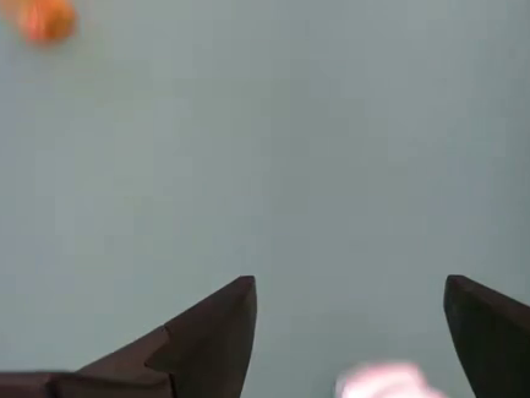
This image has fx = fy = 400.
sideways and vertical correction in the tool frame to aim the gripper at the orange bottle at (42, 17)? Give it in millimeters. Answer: Left 196 mm, up 92 mm.
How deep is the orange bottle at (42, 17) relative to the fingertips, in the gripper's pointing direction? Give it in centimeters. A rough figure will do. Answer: Roughly 20 cm.
